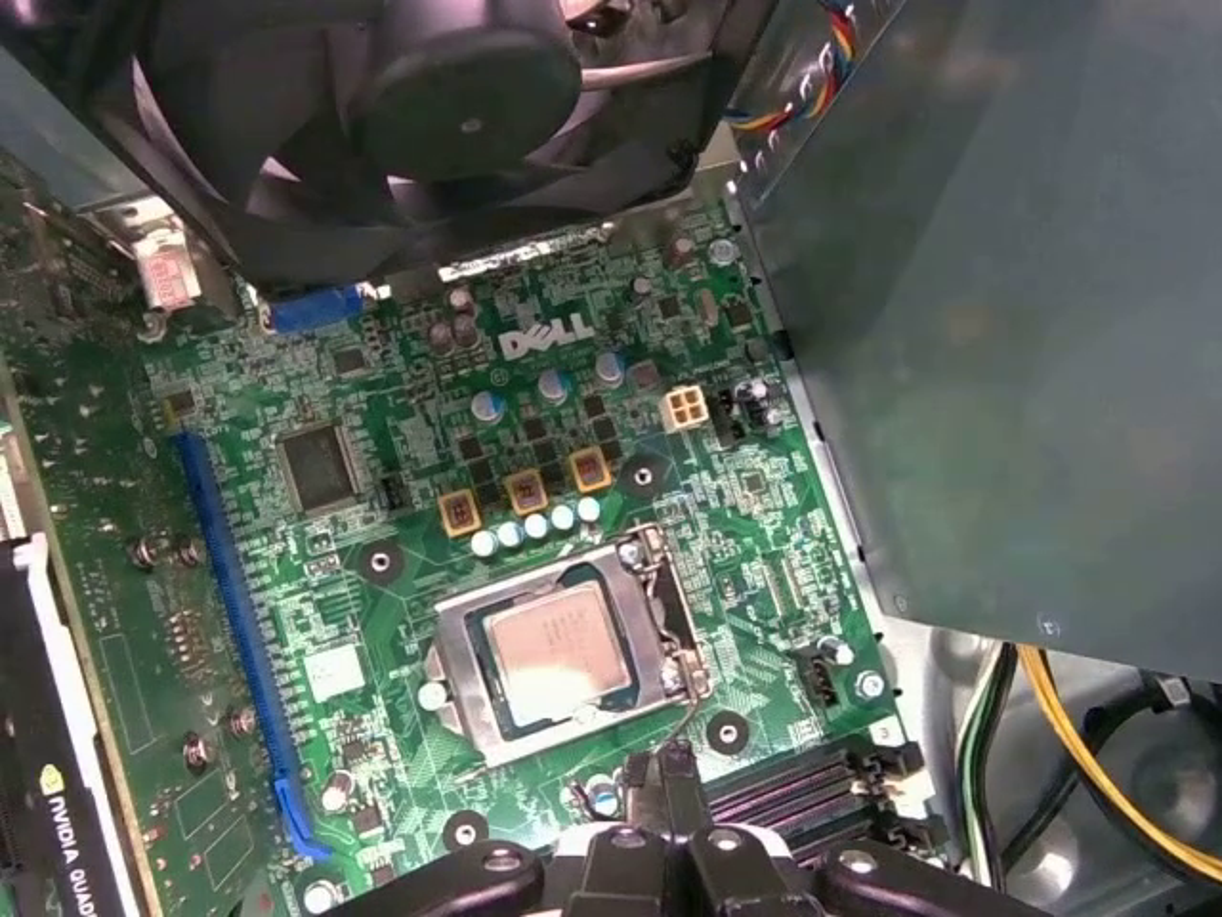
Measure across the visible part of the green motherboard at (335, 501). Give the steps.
True span: about 17.8 cm
Opposite edges: (59, 578), (784, 377)
Apparent span = sqrt((784 - 59)^2 + (578 - 377)^2) = 752 px
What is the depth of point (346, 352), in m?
0.206
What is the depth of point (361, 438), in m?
0.205
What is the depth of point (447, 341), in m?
0.199
